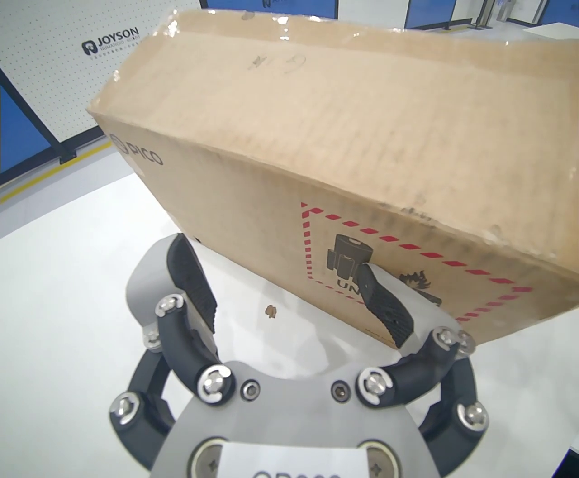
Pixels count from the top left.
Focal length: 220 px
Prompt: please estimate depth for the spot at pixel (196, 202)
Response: 6.9 inches

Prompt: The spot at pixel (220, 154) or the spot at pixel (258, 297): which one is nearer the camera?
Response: the spot at pixel (220, 154)

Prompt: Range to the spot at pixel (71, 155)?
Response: 64.9 inches

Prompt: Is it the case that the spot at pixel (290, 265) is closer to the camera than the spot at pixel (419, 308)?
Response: no

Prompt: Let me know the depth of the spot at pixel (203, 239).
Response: 9.7 inches

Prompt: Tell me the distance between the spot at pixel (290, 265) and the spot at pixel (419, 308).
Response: 4.2 inches

